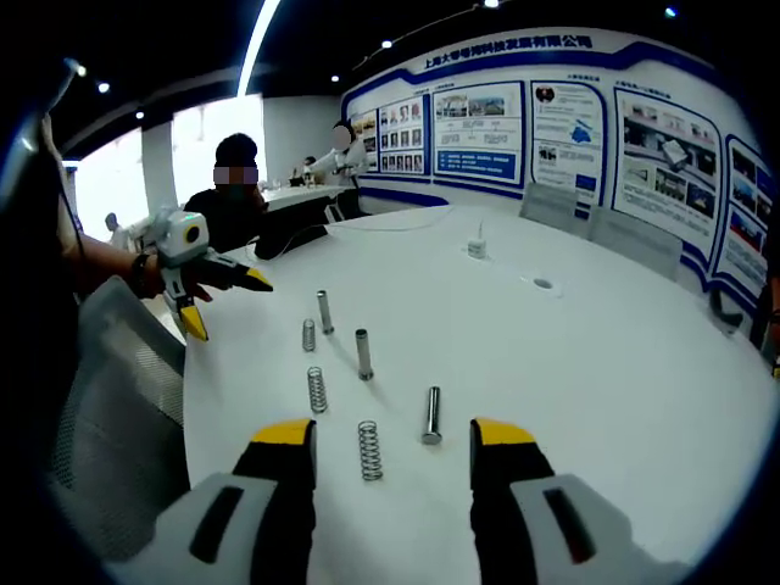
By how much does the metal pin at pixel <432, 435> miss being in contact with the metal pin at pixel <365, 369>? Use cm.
6.1 cm

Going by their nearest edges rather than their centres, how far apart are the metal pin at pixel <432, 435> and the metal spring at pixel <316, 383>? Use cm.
9.4 cm

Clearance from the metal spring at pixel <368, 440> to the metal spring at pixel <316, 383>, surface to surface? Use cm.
3.8 cm

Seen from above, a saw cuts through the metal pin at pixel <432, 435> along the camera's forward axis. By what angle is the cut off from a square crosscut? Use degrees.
83 degrees

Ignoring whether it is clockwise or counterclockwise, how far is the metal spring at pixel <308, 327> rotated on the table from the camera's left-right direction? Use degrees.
76 degrees

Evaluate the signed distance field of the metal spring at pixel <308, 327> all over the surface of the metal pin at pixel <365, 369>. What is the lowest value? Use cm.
7.5 cm

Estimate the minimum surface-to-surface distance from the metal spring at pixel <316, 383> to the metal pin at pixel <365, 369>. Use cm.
3.7 cm

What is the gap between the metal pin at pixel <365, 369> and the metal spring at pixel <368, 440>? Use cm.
5.4 cm

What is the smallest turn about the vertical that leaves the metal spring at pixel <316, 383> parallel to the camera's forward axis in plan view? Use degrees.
14 degrees

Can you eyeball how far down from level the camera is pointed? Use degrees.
29 degrees

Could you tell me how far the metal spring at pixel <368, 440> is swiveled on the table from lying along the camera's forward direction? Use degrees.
8 degrees

